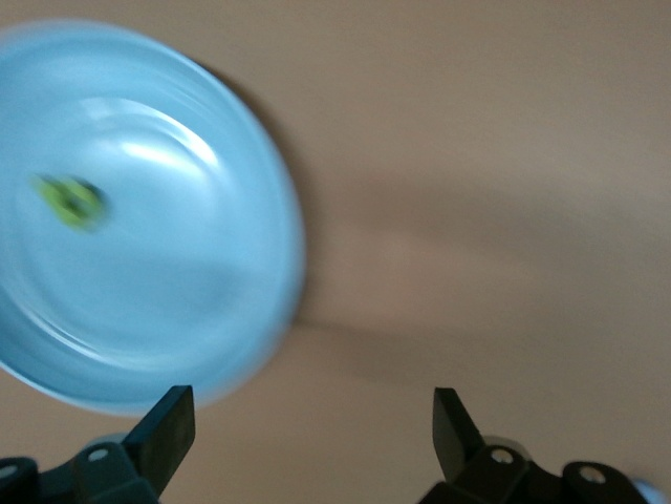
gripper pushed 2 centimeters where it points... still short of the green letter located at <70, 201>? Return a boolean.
true
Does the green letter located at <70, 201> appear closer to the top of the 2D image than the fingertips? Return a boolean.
true
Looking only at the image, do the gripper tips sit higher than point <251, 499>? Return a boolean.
true
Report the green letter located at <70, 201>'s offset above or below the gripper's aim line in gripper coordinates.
8.7 centimeters up
